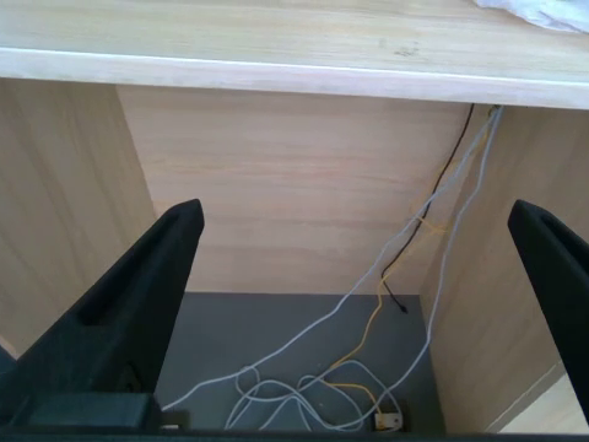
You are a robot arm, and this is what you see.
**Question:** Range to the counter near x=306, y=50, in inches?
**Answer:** From the viewpoint of this photo, the counter near x=306, y=50 is 11.1 in away.

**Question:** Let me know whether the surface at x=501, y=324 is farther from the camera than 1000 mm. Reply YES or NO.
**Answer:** NO

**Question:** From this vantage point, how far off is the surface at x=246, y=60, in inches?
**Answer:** Relative to the camera, the surface at x=246, y=60 sits at a depth of 10.7 in.

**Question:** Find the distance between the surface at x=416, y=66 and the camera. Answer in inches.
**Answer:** Measured from the camera, the surface at x=416, y=66 is 10.6 in away.

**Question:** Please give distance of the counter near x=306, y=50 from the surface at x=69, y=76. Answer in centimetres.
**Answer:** From the counter near x=306, y=50 to the surface at x=69, y=76 it is 16.0 cm.

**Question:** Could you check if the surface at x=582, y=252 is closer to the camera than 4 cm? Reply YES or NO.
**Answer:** NO

